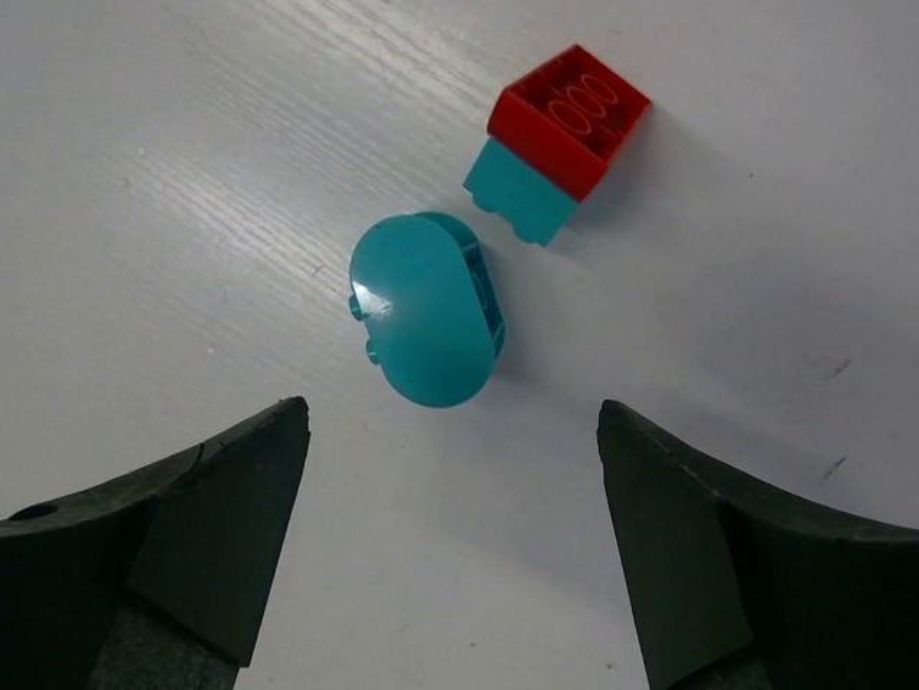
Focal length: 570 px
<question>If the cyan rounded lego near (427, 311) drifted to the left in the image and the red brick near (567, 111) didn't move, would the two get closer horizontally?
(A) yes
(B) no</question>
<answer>B</answer>
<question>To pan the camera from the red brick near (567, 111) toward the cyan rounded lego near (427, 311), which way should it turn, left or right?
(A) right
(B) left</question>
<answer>B</answer>
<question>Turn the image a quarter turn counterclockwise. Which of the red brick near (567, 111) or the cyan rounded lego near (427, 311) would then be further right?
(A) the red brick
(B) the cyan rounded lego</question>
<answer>B</answer>
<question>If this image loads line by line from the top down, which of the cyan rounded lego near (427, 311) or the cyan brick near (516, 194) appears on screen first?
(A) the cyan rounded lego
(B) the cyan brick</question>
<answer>B</answer>
